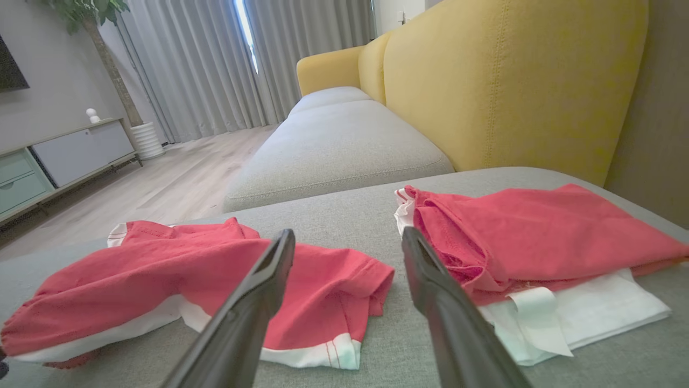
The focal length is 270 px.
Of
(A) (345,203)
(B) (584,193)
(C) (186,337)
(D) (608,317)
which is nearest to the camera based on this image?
(D) (608,317)

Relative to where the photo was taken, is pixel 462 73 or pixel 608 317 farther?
pixel 462 73

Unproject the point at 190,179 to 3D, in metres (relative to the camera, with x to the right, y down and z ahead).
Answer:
(-1.141, -0.273, 1.947)

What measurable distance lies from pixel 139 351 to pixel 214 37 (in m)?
3.811

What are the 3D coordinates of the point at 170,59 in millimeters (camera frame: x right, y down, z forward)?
(-2078, -1877, 3092)

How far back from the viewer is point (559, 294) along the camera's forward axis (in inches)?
7.37

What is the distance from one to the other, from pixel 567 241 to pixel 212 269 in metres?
0.277

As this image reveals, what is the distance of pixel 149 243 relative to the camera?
0.746 ft

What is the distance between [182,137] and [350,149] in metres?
3.701

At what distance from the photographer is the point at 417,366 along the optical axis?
6.60 inches

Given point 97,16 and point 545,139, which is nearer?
point 545,139

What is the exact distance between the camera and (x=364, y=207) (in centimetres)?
35.8

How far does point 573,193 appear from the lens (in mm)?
250

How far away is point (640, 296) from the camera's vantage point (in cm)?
17.6

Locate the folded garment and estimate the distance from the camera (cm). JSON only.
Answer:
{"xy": [538, 231], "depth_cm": 20.9}

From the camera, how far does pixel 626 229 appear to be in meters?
0.216

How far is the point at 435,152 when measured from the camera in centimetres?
61.9

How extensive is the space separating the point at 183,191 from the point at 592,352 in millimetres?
2026
